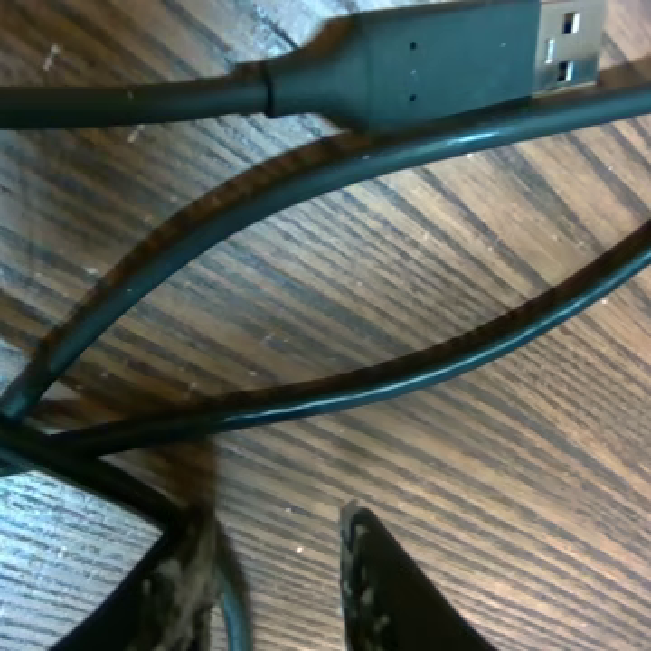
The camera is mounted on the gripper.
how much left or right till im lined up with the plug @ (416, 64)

0.019 m to the right.

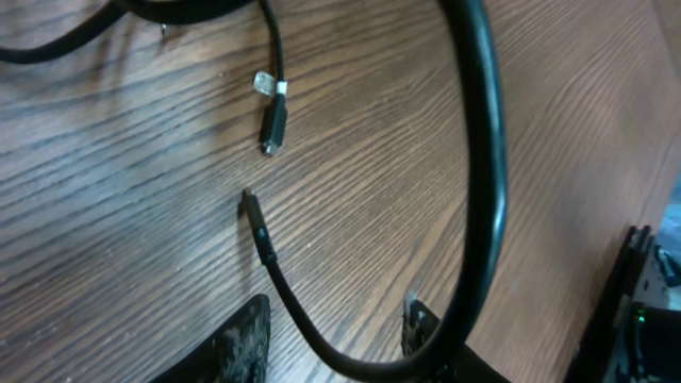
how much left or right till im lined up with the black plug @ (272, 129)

0.035 m to the left.

